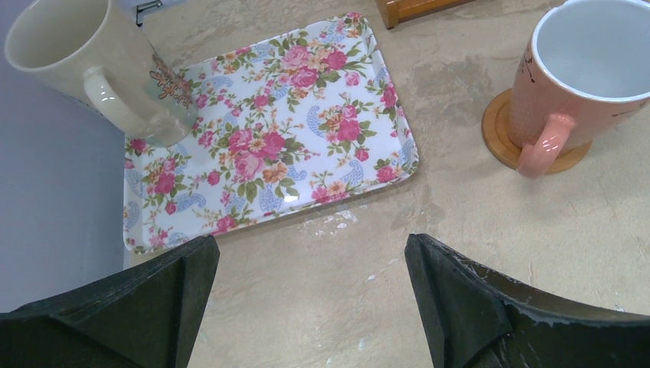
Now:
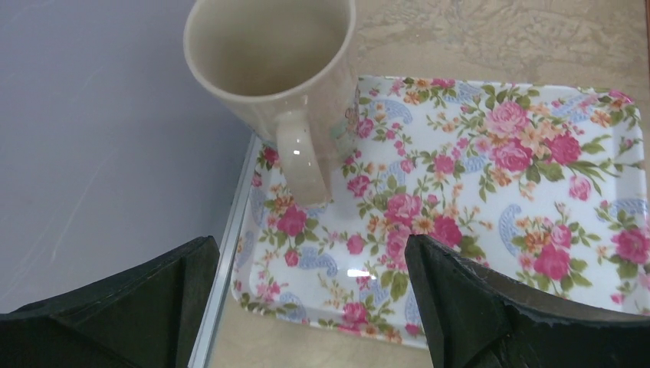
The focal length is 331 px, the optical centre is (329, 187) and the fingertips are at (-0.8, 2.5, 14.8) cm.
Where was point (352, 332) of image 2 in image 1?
[221, 232]
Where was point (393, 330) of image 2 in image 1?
[252, 219]
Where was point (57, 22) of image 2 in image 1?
out of view
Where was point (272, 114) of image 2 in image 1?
[78, 75]
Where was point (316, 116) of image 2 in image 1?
[121, 75]
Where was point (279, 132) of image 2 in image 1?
[85, 85]
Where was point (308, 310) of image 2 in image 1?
[190, 237]
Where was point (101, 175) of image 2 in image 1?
out of view
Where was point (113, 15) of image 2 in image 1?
out of view
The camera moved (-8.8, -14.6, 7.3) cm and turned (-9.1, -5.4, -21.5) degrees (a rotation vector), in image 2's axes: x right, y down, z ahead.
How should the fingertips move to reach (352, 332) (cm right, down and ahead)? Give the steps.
Match in image 1: (221, 232)
Lens distortion: small
Corrected for the turn = (221, 232) rotated by (9.1, 5.4, 21.5) degrees = (255, 144)
Disparity in y = 144 - 332 = -188 px
Pixels from centre = 144 - 187 = -43 px
Depth = (focal length × move down - pixels from centre × move ahead) / disparity = (331 × (-14.6) - (-43) × 7.3) / (-188) = (-4832.6 - (-313.9)) / (-188) = -4518.7 / (-188) = 24.0 cm
Right of the camera = (x - centre x) × depth / focal length = (352 - 329) × 24.0 / 331 = 1.7 cm
Down from the camera = (y - centre y) × depth / focal length = (332 - 187) × 24.0 / 331 = 10.5 cm
Offset = (right, down, depth) - fingertips = (1.7, 10.5, 24.0) - (-0.8, 2.5, 14.8) = (2.5, 8.0, 9.2) cm
Between the fingers? no
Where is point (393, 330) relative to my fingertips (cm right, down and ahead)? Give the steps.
Match in image 1: (252, 219)
Lens distortion: small
Corrected for the turn = (252, 219) rotated by (9.1, 5.4, 21.5) degrees = (287, 143)
Disparity in y = 143 - 330 = -187 px
Pixels from centre = 143 - 187 = -44 px
Depth = (focal length × move down - pixels from centre × move ahead) / disparity = (331 × (-14.6) - (-44) × 7.3) / (-187) = (-4832.6 - (-321.2)) / (-187) = -4511.4 / (-187) = 24.1 cm
Right of the camera = (x - centre x) × depth / focal length = (393 - 329) × 24.1 / 331 = 4.7 cm
Down from the camera = (y - centre y) × depth / focal length = (330 - 187) × 24.1 / 331 = 10.4 cm
Offset = (right, down, depth) - fingertips = (4.7, 10.4, 24.1) - (-0.8, 2.5, 14.8) = (5.5, 7.9, 9.3) cm
Between the fingers? no
